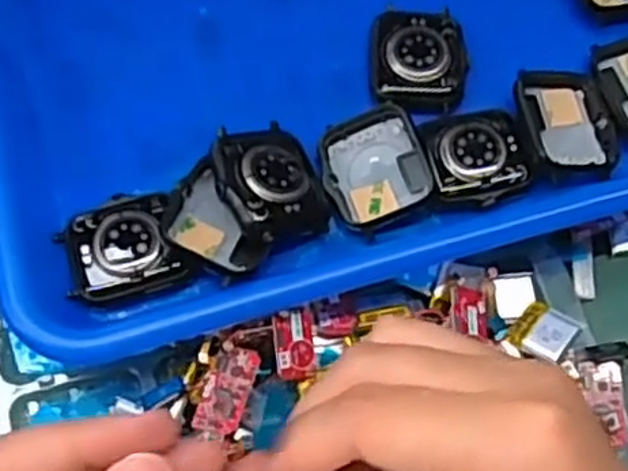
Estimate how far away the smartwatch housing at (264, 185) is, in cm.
30.1
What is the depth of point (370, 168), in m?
0.306
